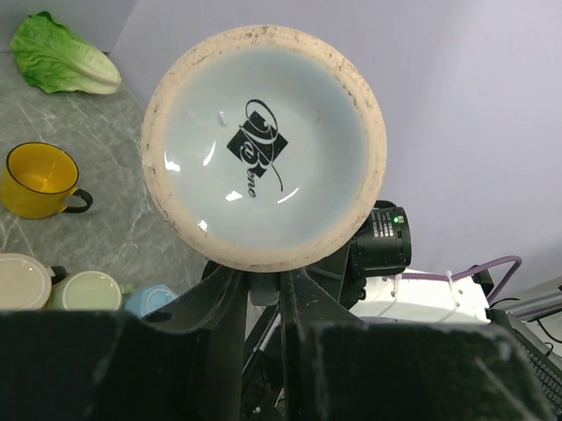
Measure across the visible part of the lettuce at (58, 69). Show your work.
Actual size ≈ 12.0 cm
Endpoints: (44, 90), (81, 39)
Apparent size = sqrt((81 - 44)^2 + (90 - 39)^2) = 63 px
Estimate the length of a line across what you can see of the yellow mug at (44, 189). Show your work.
Actual size ≈ 11.1 cm
Endpoints: (38, 142), (48, 216)
Apparent size = sqrt((48 - 38)^2 + (216 - 142)^2) = 75 px
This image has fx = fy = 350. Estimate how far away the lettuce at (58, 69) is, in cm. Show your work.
Distance from the camera = focal length * actual size / apparent size = 350 * 12.0 / 63 = 66.7 cm
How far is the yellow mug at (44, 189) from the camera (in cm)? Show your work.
Distance from the camera = focal length * actual size / apparent size = 350 * 11.1 / 75 = 51.8 cm
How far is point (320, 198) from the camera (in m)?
0.097
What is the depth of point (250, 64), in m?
0.087
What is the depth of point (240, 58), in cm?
8.6
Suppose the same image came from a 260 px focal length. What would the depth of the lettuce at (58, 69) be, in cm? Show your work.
Distance from the camera = focal length * actual size / apparent size = 260 * 12.0 / 63 = 49.5 cm
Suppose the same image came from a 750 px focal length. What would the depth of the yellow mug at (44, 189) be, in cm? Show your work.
Distance from the camera = focal length * actual size / apparent size = 750 * 11.1 / 75 = 111.0 cm
